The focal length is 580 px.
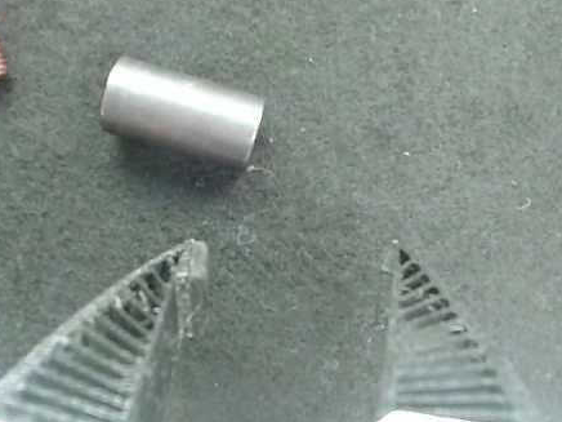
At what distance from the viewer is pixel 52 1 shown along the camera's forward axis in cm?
13.6

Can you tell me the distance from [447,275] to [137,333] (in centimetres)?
7.7

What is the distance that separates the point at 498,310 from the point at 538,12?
7.5 cm

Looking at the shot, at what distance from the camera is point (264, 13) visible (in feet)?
0.463

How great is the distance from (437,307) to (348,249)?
0.035 meters

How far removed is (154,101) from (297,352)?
0.217 ft

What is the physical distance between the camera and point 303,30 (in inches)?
5.58

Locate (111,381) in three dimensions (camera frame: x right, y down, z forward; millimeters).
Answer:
(-26, 26, 90)

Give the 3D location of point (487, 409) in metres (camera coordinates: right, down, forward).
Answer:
(0.030, 0.029, 0.088)

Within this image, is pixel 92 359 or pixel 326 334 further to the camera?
pixel 326 334

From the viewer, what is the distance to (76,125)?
5.31 inches

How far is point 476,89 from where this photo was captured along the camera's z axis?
146 mm

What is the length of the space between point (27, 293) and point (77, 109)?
44mm

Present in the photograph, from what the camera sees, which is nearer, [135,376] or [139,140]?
[135,376]

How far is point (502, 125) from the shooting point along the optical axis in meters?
0.146

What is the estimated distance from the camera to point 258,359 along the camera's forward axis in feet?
0.448

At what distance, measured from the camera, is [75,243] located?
134 mm

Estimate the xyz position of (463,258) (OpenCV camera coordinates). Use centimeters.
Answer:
(4.3, 1.1, 14.3)

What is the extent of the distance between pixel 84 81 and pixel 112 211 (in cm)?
3.2

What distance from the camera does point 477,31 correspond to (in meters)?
0.146

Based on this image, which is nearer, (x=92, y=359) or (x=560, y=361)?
(x=92, y=359)
